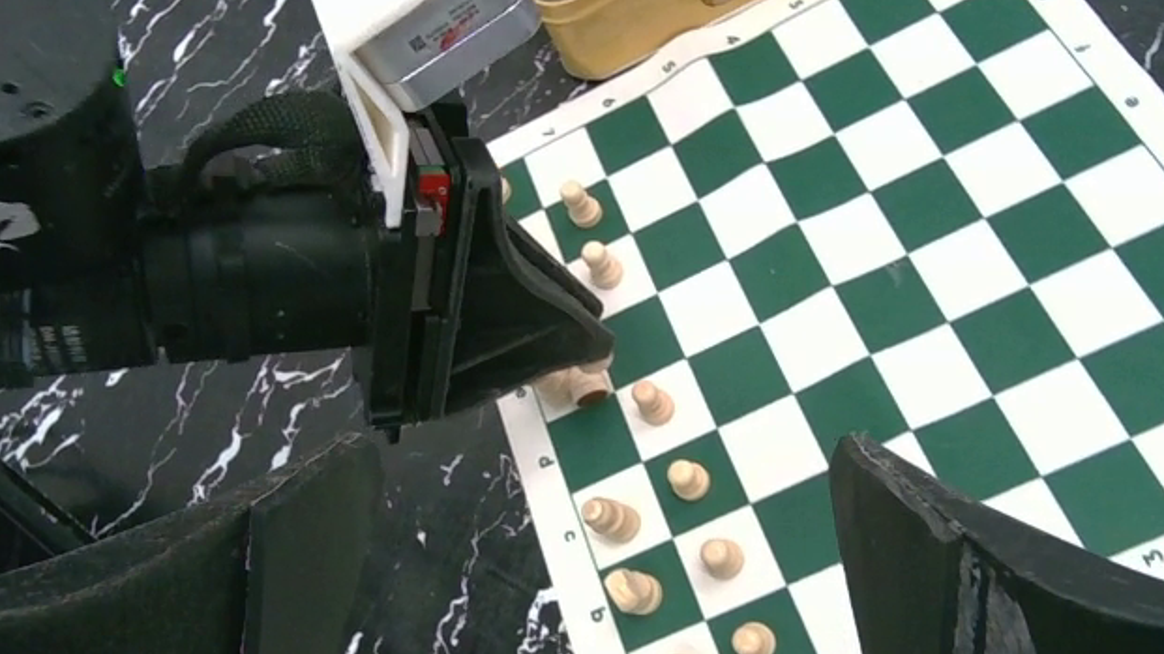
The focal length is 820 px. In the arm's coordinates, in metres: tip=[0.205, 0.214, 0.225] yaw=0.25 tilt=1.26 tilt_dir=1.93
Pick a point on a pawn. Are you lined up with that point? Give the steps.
Pawn: at (583, 205)
Spot straight below the gripper: (772, 576)
Gap right in the picture ≈ -0.080 m
Gap up in the picture ≈ 0.181 m
Picture right, in the arm's axes = (cos(yaw), sin(yaw)) = (cos(0.25), sin(0.25)) = (0.969, 0.247)
Picture up, in the arm's axes = (-sin(yaw), cos(yaw)) = (-0.247, 0.969)
Move = gap right · picture right + gap up · picture up = -0.080 · (0.969, 0.247) + 0.181 · (-0.247, 0.969) = (-0.122, 0.156) m
Target = tip + move = (0.205, 0.214) + (-0.122, 0.156) = (0.083, 0.370) m
Distance to move = √((-0.122)² + 0.156²) = 0.198 m
Lined up (within 0.02 m)? 0.198 ≥ 0.02, so no
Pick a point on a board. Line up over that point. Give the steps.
Board: at (958, 265)
Spot straight below the gripper: (772, 576)
Gap right in the picture ≈ 0.091 m
Gap up in the picture ≈ 0.129 m
Picture right, in the arm's axes = (cos(yaw), sin(yaw)) = (cos(0.25), sin(0.25)) = (0.969, 0.247)
Picture up, in the arm's axes = (-sin(yaw), cos(yaw)) = (-0.247, 0.969)
Move = gap right · picture right + gap up · picture up = 0.091 · (0.969, 0.247) + 0.129 · (-0.247, 0.969) = (0.056, 0.147) m
Target = tip + move = (0.205, 0.214) + (0.056, 0.147) = (0.261, 0.361) m
Distance to move = √(0.056² + 0.147²) = 0.157 m
Lined up already (within 0.02 m)? 0.157 ≥ 0.02, so no
